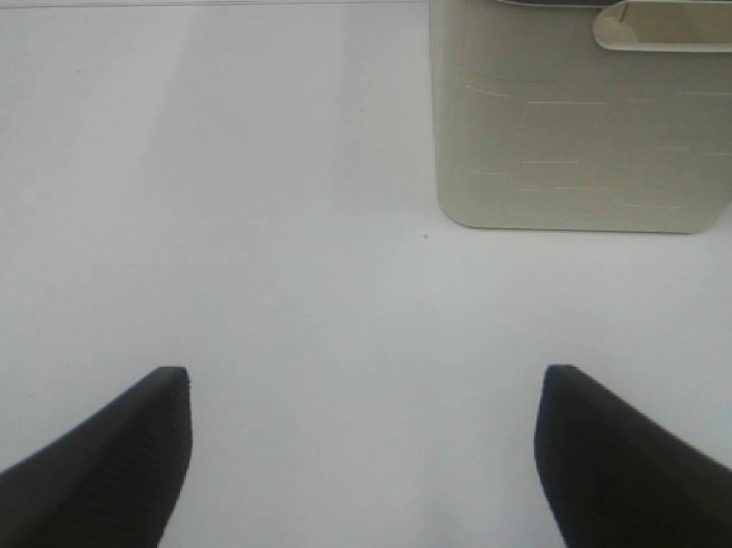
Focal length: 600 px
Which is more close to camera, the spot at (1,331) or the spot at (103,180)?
the spot at (1,331)
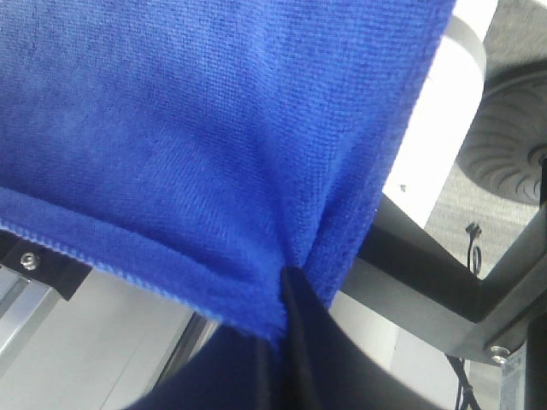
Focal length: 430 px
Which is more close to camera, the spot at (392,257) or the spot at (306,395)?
the spot at (306,395)
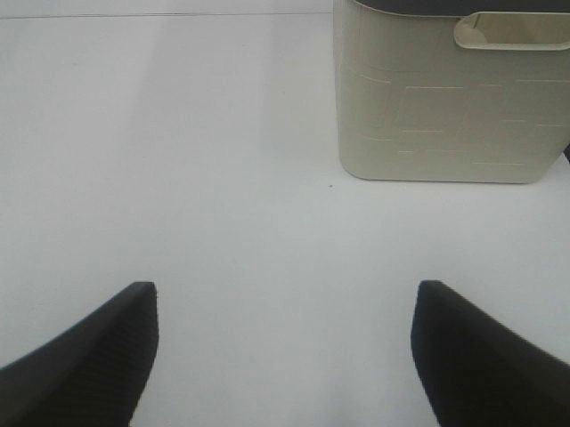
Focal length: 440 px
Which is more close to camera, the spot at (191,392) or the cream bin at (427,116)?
the spot at (191,392)
